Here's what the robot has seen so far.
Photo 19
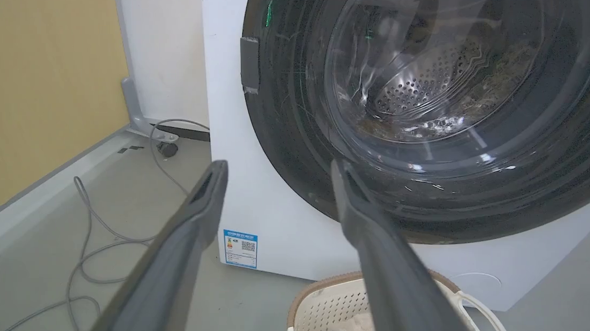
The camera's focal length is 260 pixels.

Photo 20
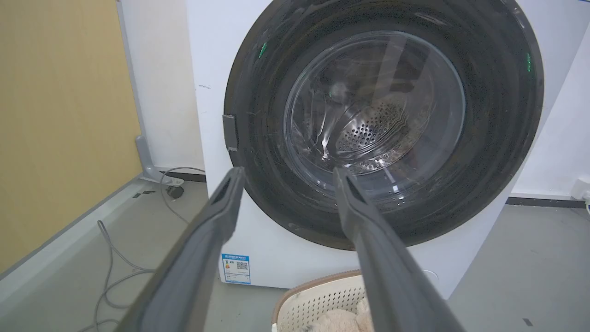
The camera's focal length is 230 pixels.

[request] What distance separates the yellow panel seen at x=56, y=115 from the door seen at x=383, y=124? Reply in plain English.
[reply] Around 90.1 cm.
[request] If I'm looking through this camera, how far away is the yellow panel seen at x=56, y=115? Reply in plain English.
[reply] 62.9 cm from the camera.
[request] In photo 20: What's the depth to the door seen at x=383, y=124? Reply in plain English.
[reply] Roughly 43.8 cm.
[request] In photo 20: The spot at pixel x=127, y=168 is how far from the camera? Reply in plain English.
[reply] The camera is 93.1 cm from the spot at pixel x=127, y=168.
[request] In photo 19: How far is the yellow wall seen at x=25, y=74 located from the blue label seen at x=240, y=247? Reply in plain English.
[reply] Roughly 66.3 cm.
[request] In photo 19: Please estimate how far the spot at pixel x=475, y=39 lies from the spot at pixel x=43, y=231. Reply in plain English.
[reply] roughly 98.5 cm
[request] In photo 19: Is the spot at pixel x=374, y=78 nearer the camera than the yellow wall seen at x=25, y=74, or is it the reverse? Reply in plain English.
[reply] The nearer one is the spot at pixel x=374, y=78.
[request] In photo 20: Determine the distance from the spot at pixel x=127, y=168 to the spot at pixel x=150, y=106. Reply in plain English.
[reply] Roughly 27.9 cm.
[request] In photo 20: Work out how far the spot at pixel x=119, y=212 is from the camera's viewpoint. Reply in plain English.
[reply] About 89.5 cm from the camera.
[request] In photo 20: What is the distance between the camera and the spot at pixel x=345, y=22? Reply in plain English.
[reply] The camera is 30.8 cm from the spot at pixel x=345, y=22.
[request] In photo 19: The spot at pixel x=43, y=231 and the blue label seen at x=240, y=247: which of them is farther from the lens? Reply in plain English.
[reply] The farther one is the spot at pixel x=43, y=231.
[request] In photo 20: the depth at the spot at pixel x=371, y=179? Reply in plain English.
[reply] The spot at pixel x=371, y=179 sits about 48.2 cm away.
